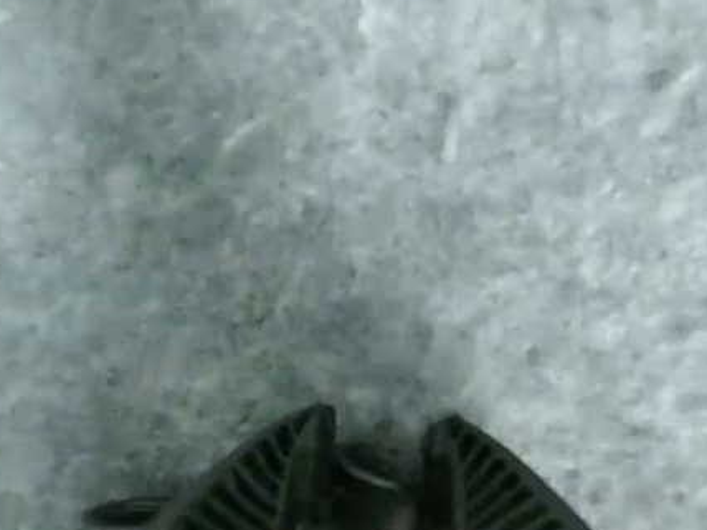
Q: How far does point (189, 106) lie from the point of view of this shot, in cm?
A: 13.4 cm
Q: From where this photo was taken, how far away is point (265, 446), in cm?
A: 11.3 cm
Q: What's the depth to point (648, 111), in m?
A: 0.110 m
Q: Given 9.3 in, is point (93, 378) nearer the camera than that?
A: yes
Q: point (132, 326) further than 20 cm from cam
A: no
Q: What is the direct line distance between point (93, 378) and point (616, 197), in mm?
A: 97 mm
